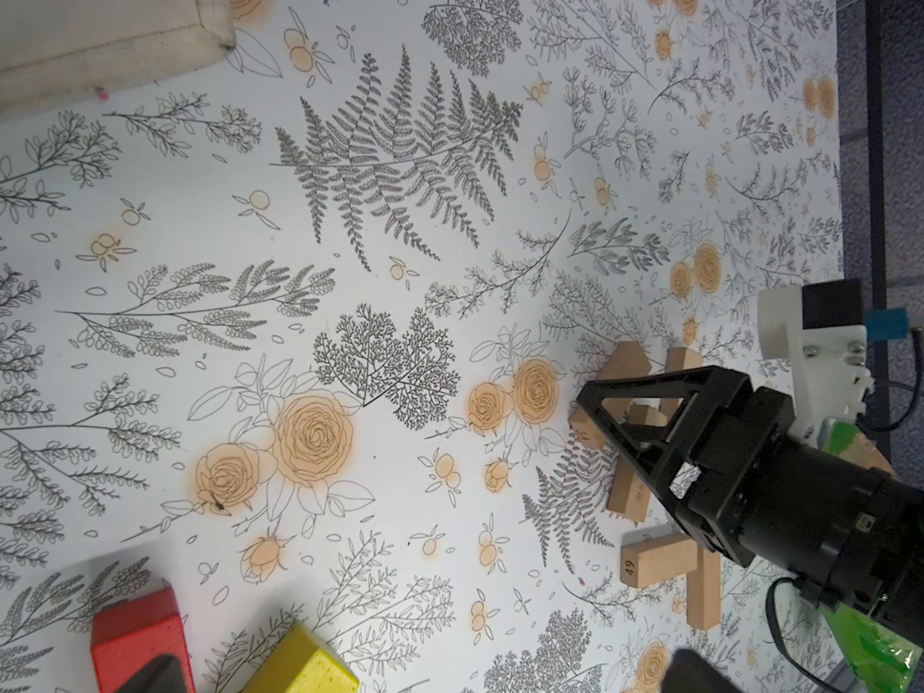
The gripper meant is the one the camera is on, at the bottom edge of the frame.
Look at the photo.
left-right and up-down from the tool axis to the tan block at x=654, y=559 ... Right by 17.2 cm, then down by 16.9 cm
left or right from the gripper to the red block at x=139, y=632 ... Left
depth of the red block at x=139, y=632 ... 17.4 cm
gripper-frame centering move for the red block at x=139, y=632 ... Left by 9.8 cm, then down by 6.0 cm
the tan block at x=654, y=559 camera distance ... 35.4 cm
